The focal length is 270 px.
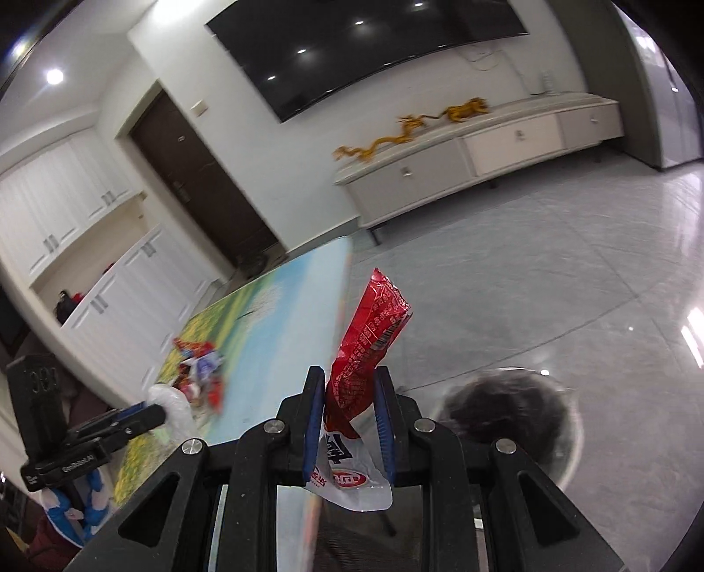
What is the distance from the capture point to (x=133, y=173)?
169.8cm

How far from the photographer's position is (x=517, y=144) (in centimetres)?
95.3

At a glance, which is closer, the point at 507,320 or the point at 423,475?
the point at 423,475

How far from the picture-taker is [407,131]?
44.85 inches

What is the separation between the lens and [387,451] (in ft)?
0.232

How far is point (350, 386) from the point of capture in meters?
0.107

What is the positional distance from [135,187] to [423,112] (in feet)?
8.244

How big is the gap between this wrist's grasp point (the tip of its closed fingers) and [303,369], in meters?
0.191

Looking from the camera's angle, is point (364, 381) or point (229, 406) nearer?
point (364, 381)

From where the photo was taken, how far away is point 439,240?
115.4 cm

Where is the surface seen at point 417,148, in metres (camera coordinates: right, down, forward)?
(0.317, -0.717, 1.046)

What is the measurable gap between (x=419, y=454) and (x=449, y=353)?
743 mm

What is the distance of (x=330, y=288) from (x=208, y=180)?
2334 millimetres

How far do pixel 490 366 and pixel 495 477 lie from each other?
2.284ft

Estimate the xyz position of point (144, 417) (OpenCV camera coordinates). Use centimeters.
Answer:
(-16.1, 8.7, 15.6)

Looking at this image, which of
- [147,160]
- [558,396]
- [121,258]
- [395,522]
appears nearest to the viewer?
[558,396]

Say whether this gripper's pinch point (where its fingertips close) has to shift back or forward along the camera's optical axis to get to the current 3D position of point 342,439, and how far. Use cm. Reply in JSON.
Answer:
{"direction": "back", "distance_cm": 2.2}

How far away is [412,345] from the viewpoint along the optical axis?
845 mm

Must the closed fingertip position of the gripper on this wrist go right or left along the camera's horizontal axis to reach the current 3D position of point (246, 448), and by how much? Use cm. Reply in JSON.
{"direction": "left", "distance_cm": 3.0}

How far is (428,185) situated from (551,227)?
61.0cm

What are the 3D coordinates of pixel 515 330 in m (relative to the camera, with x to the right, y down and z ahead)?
(0.484, 0.068, 0.671)

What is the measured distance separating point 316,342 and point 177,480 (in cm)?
28.1

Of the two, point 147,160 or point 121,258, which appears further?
point 147,160

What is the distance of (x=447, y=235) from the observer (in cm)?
115.5

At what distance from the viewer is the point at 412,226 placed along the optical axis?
1.362 meters

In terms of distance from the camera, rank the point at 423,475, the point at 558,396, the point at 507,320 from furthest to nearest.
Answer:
the point at 507,320 > the point at 558,396 > the point at 423,475

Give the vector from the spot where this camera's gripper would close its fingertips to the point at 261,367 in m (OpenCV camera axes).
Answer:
(-0.121, 0.047, 0.229)
